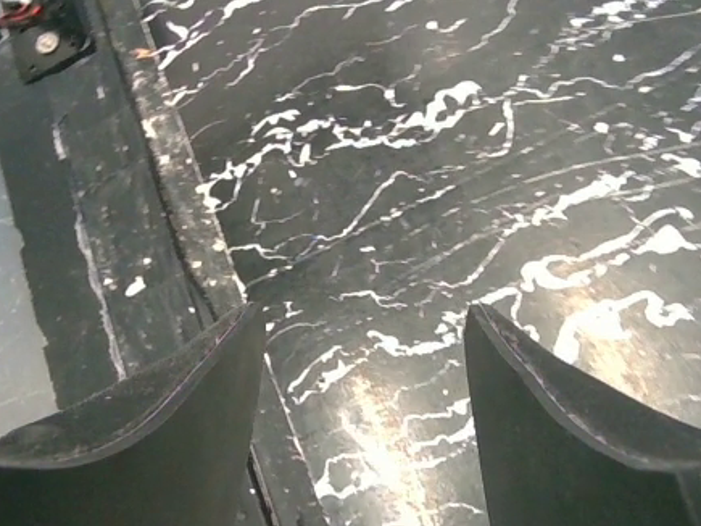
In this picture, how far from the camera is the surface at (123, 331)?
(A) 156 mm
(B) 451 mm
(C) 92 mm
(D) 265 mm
(B) 451 mm
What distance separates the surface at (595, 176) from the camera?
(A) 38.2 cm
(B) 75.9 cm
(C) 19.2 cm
(A) 38.2 cm
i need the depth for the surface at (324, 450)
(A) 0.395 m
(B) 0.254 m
(A) 0.395 m
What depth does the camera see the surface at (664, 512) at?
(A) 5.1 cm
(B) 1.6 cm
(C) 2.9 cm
(A) 5.1 cm
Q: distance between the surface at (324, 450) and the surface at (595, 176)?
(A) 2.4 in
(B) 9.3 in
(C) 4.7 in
(B) 9.3 in
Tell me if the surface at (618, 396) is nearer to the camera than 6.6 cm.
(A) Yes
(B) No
(B) No
